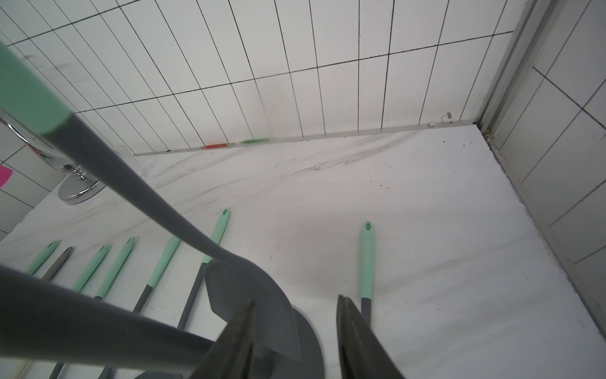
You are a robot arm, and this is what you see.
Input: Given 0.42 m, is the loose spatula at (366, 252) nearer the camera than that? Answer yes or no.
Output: Yes
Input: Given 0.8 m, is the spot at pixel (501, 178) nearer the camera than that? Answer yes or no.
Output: Yes
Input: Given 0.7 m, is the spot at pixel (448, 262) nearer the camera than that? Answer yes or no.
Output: Yes
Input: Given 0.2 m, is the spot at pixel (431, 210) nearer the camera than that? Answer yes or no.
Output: No
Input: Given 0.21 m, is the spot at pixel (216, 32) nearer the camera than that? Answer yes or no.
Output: No
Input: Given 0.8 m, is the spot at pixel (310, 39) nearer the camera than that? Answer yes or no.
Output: Yes
